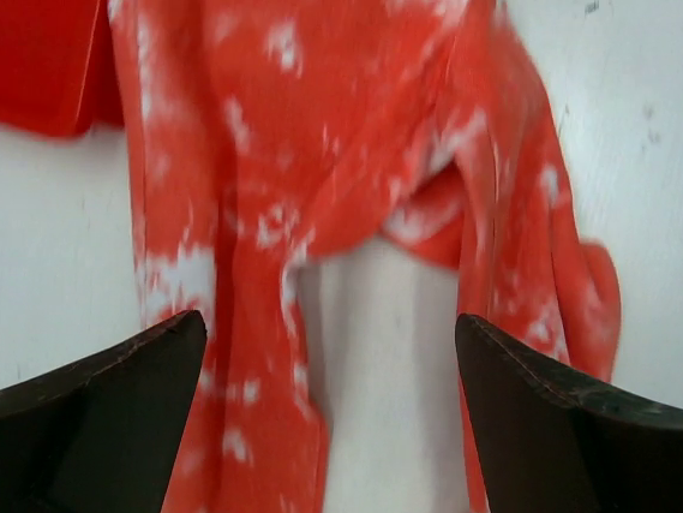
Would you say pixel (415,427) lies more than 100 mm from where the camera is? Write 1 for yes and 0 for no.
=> 1
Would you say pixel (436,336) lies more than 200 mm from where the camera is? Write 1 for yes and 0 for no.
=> 1
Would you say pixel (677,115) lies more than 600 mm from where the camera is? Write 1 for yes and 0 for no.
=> 0
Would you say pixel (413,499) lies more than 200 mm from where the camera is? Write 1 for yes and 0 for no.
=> 1
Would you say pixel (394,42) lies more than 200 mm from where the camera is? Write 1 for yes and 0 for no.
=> 1
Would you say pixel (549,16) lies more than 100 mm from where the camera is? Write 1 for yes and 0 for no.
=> 1
